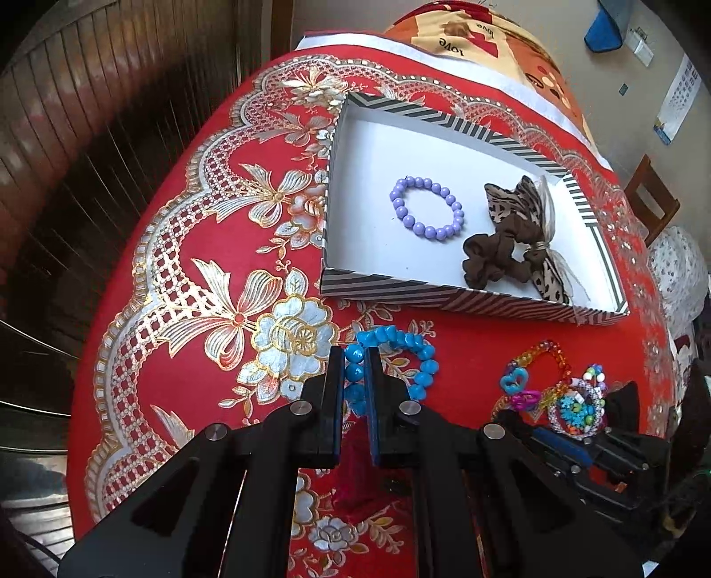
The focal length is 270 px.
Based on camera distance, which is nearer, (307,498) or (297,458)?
(297,458)

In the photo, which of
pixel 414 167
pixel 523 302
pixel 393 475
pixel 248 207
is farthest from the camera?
pixel 414 167

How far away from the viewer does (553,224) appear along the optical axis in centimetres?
17.4

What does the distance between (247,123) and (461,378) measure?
31.7cm

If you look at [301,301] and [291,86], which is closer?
[301,301]

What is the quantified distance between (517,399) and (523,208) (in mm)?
152

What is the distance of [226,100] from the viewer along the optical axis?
0.857 ft

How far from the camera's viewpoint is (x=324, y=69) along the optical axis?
0.295m

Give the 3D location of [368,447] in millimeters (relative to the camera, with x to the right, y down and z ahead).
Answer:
(9, 84, 130)

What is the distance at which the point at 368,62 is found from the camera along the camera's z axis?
302 mm

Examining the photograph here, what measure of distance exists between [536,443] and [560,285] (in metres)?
0.128

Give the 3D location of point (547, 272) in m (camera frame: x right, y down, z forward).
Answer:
(0.158, -0.015, 0.181)

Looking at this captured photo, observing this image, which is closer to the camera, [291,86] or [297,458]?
[297,458]

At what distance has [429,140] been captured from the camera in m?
0.275

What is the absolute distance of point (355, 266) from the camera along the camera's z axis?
0.186 metres

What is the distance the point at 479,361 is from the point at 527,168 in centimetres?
29.3

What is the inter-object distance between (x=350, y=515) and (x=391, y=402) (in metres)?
0.097

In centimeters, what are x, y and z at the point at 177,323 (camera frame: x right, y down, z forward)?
(-11.3, 2.1, 15.1)

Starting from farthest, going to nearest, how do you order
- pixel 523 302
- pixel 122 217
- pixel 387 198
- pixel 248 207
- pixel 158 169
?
pixel 158 169
pixel 122 217
pixel 387 198
pixel 248 207
pixel 523 302

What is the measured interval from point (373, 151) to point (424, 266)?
0.434 feet

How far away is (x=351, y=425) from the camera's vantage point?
0.452 ft

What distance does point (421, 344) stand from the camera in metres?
0.168

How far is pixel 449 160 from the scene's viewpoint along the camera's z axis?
0.264 m
